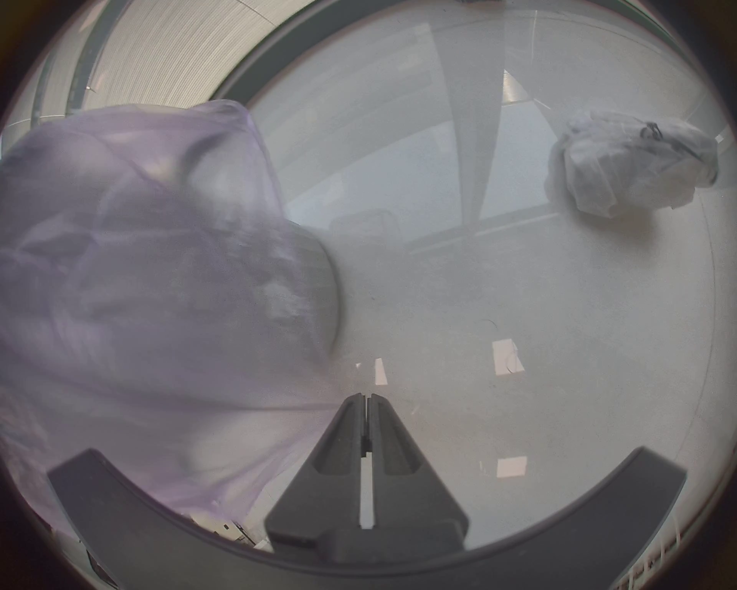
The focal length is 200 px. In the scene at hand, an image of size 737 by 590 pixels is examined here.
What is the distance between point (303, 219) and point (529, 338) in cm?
25.3

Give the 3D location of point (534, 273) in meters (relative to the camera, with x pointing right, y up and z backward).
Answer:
(0.127, 0.017, -0.123)

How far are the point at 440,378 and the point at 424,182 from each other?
0.561 feet

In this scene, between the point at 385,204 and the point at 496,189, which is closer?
the point at 496,189

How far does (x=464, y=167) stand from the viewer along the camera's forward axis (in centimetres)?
14.0

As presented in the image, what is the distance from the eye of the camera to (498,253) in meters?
0.14

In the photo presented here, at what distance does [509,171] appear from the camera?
0.12 meters

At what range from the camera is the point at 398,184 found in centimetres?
16.8

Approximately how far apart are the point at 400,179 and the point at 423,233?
0.186ft

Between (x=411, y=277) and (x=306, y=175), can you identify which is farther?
(x=306, y=175)

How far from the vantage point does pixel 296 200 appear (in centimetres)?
22.4

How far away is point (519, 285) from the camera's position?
0.13m

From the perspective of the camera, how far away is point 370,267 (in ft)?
0.61

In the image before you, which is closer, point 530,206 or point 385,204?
point 530,206

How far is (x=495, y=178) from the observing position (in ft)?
0.42

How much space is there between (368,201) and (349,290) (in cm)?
8.9

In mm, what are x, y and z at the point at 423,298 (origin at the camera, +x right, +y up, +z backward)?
(47, -2, -164)

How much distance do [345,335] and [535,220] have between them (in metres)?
0.20

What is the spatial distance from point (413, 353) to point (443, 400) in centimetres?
5.1

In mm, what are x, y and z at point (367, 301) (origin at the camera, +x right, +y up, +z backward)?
(0, -5, -187)

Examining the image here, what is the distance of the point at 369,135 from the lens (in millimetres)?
177
